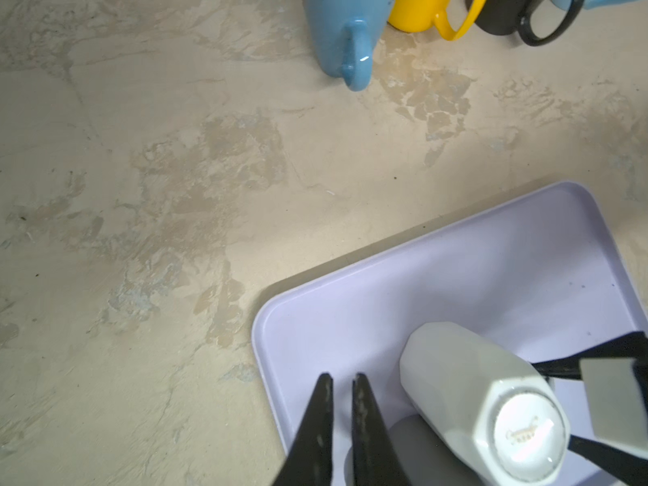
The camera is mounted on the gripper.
forward gap from the jaw tips along the tool axis to the matt black mug: 31.1 cm
claw tip to the handle at 357,58 distance: 20.9 cm
required lateral move for the matt black mug: right
